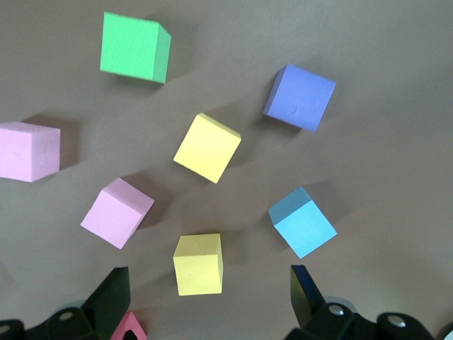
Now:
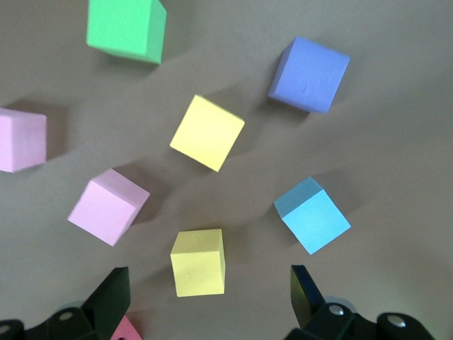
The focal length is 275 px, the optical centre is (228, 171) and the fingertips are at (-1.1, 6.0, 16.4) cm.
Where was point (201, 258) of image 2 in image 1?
[201, 261]
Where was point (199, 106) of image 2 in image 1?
[200, 124]
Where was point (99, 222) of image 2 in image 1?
[109, 228]
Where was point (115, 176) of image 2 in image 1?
[122, 184]
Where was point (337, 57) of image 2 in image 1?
[325, 82]
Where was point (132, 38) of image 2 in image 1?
[140, 64]
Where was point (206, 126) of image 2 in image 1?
[206, 142]
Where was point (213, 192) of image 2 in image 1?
[212, 200]
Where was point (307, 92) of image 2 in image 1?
[297, 113]
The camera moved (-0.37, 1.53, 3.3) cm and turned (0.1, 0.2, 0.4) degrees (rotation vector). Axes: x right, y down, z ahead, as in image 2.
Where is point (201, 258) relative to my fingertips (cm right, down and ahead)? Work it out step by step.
In image 1: (201, 261)
Lens distortion: small
Without the rotation = (201, 261) rotated by (-0.1, -0.2, -0.4) degrees = (201, 262)
Shift in y = 262 - 258 = 4 px, too small to triangulate
Depth ≈ 32.9 cm
Right of the camera = (x - centre x) · depth / focal length = (201 - 228) · 32.9 / 275 = -3.2 cm
Down from the camera = (y - centre y) · depth / focal length = (258 - 171) · 32.9 / 275 = 10.4 cm
From the fingertips = (right, down, depth) - fingertips = (-3.2, 10.4, 32.9) - (-1.1, 6.0, 16.4) = (-2.1, 4.4, 16.5) cm
Between the fingers? no
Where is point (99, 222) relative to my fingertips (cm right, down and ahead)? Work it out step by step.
In image 1: (109, 228)
Lens distortion: small
Without the rotation = (109, 228) rotated by (-0.1, -0.2, -0.4) degrees = (108, 229)
Shift in x = 108 - 99 = 9 px, too small to triangulate
Depth ≈ 32.2 cm
Right of the camera ≈ -15.2 cm
Down from the camera ≈ 6.1 cm
From the fingertips = (right, down, depth) - fingertips = (-15.2, 6.1, 32.2) - (-1.1, 6.0, 16.4) = (-14.1, 0.1, 15.8) cm
Between the fingers? no
